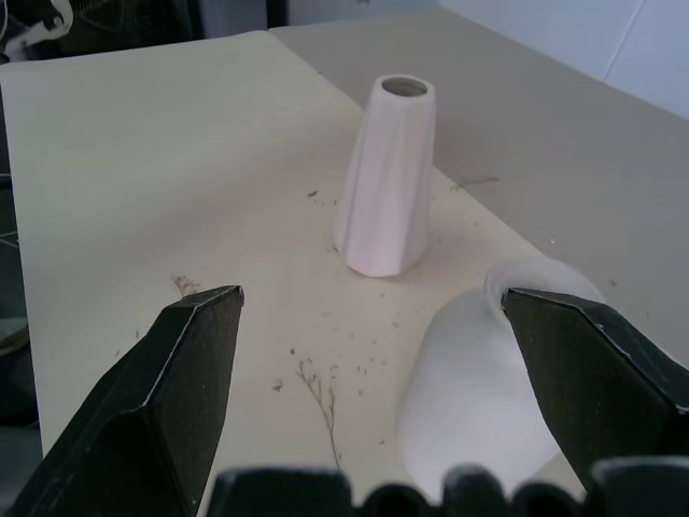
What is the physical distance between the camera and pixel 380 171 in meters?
0.288

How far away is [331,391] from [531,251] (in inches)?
9.08

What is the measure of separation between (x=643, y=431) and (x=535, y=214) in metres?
0.401

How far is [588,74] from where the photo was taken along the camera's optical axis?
673mm

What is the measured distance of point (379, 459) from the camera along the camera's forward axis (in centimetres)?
25.2

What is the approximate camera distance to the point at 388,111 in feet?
0.875

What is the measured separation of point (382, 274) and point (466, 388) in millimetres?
169

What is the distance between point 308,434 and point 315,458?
0.015m

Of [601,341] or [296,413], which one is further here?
[296,413]

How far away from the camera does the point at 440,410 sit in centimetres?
19.7

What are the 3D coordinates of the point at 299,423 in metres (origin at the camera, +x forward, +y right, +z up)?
(0.263, -0.024, -0.103)

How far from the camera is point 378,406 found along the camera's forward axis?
27.5cm

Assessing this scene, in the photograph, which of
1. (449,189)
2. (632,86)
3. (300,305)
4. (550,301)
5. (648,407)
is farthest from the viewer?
(632,86)

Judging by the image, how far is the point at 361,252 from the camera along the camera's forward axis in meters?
0.333

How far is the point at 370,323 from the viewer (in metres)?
0.321

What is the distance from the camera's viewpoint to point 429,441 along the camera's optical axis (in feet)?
0.710

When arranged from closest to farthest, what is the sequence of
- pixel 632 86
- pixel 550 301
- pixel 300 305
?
pixel 550 301 < pixel 300 305 < pixel 632 86

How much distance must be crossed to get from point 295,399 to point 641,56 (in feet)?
2.214

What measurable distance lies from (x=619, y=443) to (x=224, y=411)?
7.2cm

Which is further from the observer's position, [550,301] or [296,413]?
[296,413]

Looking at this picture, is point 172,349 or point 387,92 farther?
point 387,92

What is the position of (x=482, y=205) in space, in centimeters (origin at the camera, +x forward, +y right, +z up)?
(43.1, 14.5, 5.3)

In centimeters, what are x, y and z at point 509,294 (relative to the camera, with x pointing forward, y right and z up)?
(10.3, 4.1, -0.9)
